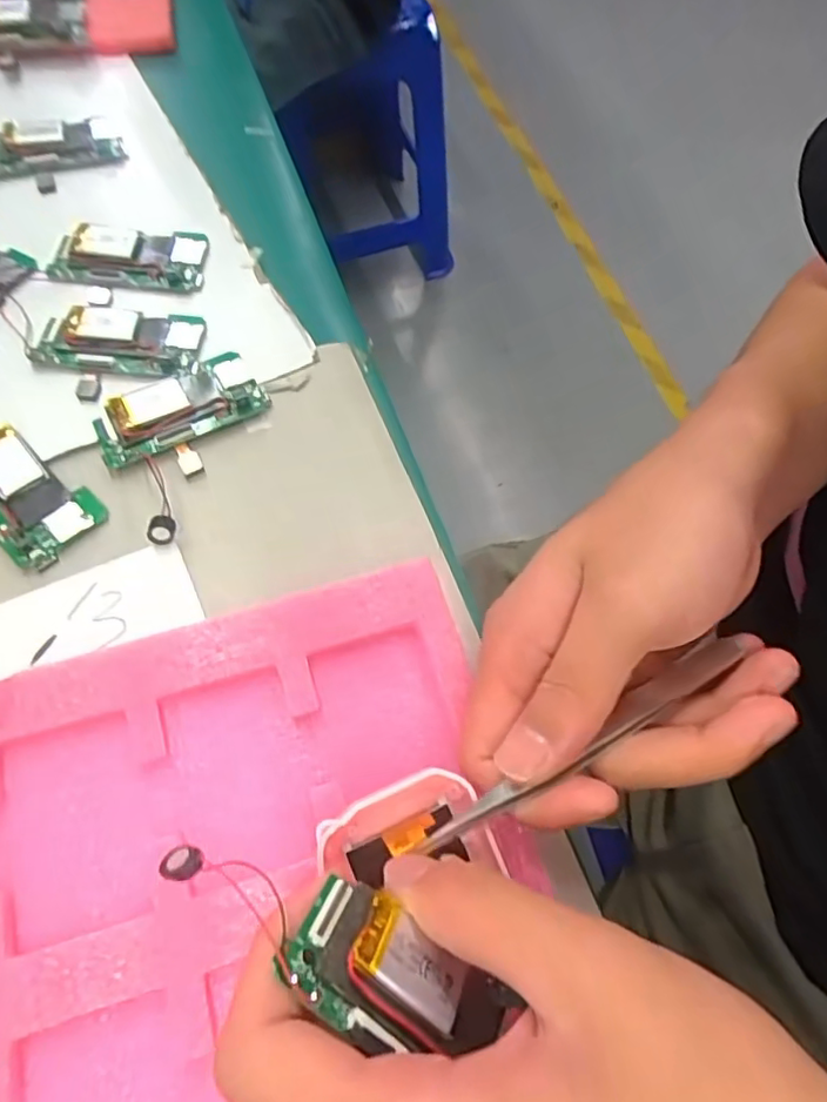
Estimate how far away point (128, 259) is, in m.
0.328
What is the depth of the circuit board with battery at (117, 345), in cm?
30.8
